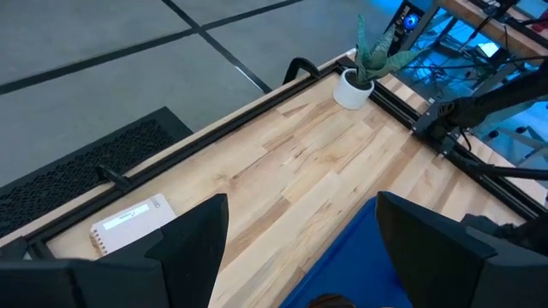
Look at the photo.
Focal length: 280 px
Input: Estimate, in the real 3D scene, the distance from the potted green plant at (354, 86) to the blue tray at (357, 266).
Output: Roughly 48.9 centimetres
